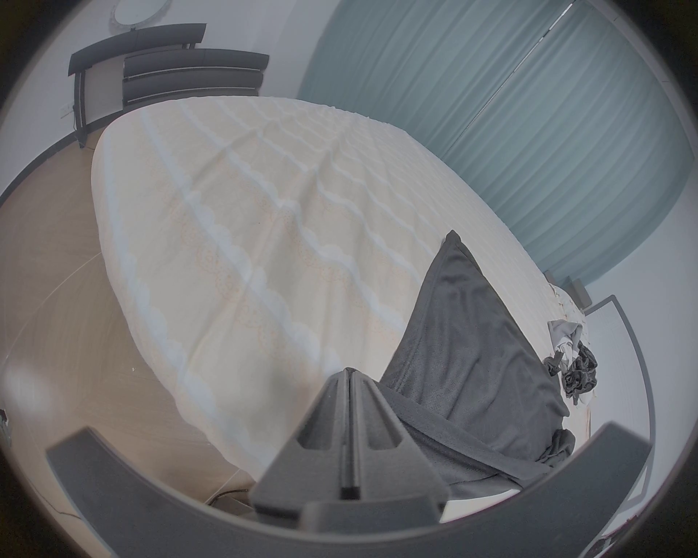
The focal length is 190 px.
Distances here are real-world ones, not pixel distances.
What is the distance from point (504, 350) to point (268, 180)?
15.54 inches

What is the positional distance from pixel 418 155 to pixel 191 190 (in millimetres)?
884

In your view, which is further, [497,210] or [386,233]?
[497,210]

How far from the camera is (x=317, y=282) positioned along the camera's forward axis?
0.154m

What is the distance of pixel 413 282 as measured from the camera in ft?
0.703

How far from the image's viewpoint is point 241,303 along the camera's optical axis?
0.117 meters

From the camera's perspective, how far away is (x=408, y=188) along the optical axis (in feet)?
1.257

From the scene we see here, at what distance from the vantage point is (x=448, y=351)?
173mm

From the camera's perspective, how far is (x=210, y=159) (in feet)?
0.555

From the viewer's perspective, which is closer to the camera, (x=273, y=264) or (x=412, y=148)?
(x=273, y=264)

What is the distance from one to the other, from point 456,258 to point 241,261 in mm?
306

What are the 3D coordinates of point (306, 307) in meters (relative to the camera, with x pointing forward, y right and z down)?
(0.138, -0.030, 0.021)

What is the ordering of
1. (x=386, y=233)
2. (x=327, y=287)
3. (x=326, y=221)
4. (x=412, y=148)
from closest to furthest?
(x=327, y=287), (x=326, y=221), (x=386, y=233), (x=412, y=148)

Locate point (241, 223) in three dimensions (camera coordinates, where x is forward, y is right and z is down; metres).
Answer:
(0.149, -0.093, -0.048)

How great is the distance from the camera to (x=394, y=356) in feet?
0.494

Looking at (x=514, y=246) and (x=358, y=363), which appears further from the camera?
(x=514, y=246)

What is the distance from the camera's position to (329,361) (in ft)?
0.409

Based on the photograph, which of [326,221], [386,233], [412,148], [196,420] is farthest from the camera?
[412,148]

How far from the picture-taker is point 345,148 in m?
0.350

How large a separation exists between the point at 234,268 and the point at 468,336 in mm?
254

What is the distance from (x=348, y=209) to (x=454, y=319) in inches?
7.40

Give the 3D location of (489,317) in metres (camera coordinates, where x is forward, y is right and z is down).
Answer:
(0.245, 0.219, 0.059)

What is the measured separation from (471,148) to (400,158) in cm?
115.2
